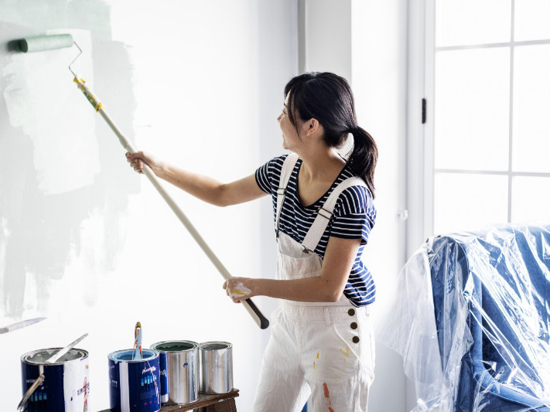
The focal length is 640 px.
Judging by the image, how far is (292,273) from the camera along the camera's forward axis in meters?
1.59

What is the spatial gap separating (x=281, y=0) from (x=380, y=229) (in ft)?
2.95

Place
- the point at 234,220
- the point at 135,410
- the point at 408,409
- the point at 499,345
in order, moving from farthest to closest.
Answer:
the point at 408,409 > the point at 234,220 > the point at 499,345 > the point at 135,410

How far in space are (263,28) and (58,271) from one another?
1.09 meters

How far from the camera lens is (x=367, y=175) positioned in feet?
4.98

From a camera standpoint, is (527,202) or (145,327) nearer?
(145,327)

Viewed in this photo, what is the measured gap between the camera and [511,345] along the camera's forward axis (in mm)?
1776

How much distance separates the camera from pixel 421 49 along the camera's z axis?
2458 millimetres

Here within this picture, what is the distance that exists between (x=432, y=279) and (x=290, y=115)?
70 centimetres

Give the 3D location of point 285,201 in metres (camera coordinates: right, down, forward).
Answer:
(0.03, -0.01, 1.59)

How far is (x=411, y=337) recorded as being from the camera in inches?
74.4

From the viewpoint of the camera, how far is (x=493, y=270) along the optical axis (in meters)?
1.88

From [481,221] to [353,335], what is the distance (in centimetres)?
109

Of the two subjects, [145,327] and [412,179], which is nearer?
[145,327]

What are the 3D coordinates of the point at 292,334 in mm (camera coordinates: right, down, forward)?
(43, 313, 1565)

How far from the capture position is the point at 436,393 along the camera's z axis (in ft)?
6.03

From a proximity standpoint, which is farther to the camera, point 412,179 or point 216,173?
point 412,179

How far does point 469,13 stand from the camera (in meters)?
2.37

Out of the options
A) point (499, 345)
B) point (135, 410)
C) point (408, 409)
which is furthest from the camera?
point (408, 409)

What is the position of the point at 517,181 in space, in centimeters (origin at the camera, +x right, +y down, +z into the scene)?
(87, -9, 232)

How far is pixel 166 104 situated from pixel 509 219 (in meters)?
1.30

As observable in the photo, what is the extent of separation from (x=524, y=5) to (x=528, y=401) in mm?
1361

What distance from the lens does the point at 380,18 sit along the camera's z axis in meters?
2.31
